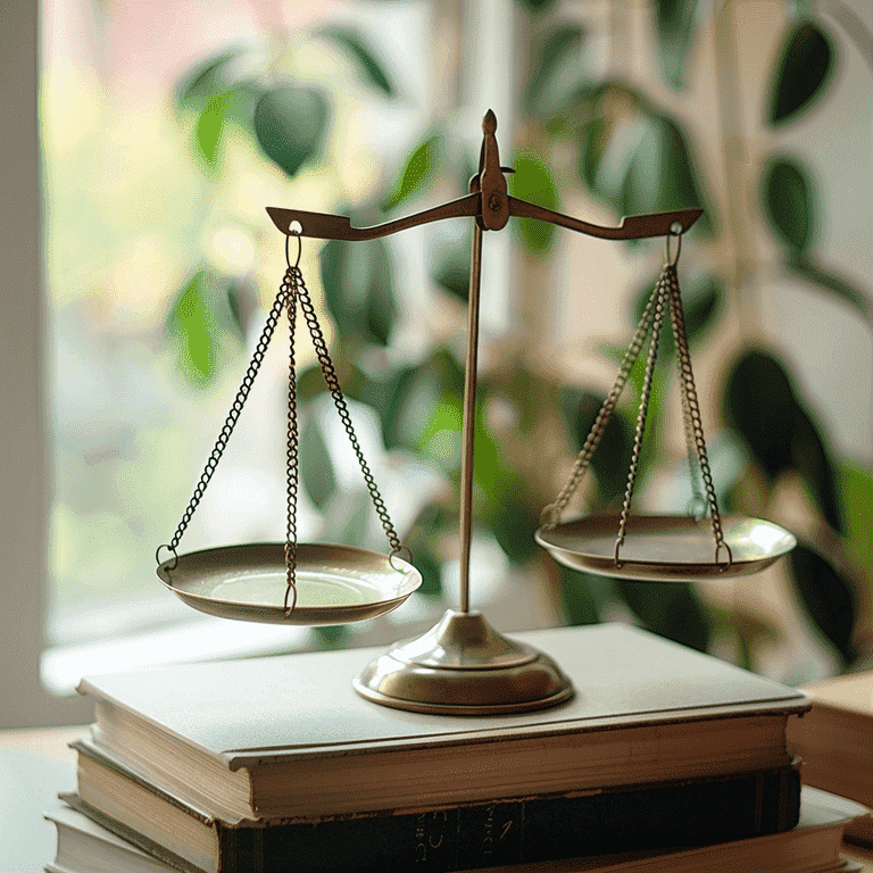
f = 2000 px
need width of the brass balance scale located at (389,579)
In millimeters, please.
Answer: approx. 212mm
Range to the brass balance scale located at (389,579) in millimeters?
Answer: approx. 757mm
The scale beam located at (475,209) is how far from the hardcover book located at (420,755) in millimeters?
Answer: approx. 203mm
